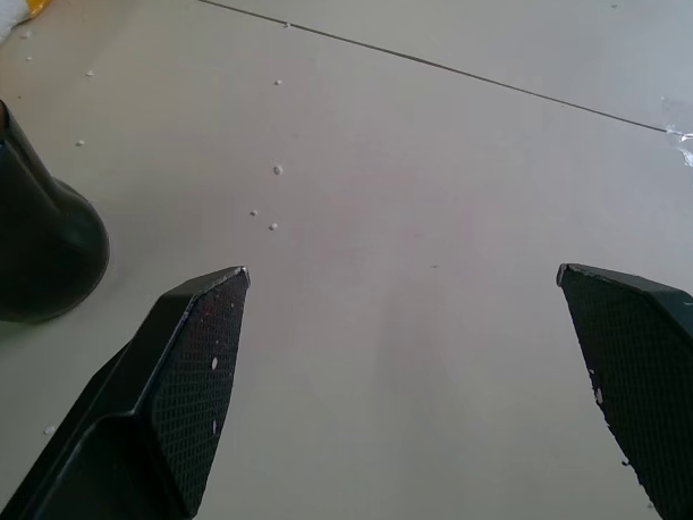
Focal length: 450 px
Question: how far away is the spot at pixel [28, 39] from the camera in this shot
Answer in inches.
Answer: 9.3 in

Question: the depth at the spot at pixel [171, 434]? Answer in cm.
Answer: 6.2 cm

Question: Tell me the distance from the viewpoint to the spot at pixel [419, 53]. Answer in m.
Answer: 0.248 m

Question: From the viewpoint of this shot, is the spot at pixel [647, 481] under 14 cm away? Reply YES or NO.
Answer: YES

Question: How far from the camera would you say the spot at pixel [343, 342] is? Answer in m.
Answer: 0.160 m

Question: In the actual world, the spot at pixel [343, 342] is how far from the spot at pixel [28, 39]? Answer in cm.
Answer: 23.9 cm

